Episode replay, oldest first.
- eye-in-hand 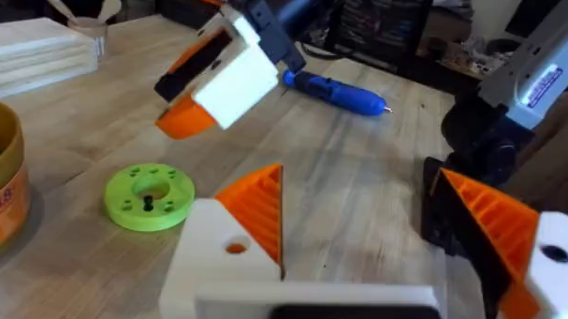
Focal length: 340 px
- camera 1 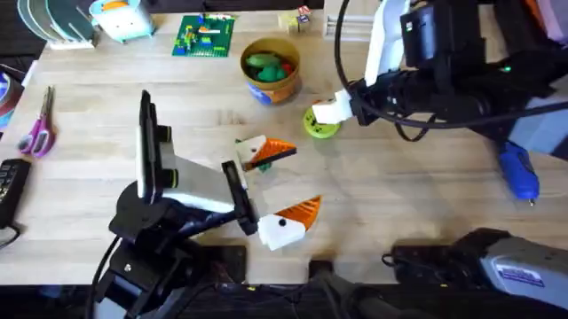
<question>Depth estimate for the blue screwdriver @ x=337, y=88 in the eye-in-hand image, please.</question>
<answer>68.3 centimetres.</answer>
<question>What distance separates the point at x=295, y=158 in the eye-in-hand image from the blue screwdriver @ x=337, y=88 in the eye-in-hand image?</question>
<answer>23.5 centimetres.</answer>
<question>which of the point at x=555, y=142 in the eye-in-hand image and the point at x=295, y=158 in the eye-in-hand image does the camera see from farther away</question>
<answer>The point at x=555, y=142 in the eye-in-hand image.</answer>
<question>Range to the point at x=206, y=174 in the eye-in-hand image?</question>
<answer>44.0 centimetres.</answer>
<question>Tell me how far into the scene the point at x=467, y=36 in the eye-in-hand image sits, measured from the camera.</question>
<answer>207.2 centimetres.</answer>
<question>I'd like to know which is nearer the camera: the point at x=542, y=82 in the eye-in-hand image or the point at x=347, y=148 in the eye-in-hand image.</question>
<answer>The point at x=542, y=82 in the eye-in-hand image.</answer>
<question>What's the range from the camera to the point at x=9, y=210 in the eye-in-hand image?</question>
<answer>26.9 centimetres.</answer>
